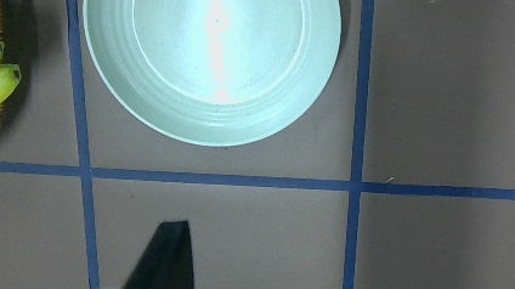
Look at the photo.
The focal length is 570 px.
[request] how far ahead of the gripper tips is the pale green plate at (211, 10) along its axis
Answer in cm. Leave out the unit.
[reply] 30.2
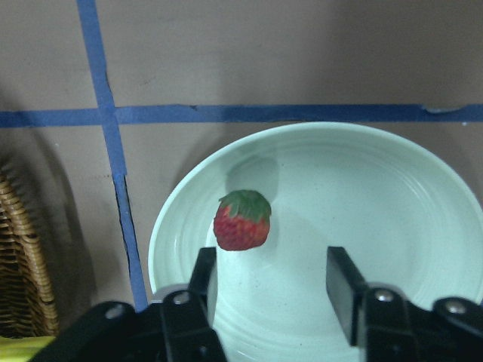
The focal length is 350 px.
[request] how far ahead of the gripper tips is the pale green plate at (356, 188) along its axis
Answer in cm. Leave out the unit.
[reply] 4.8
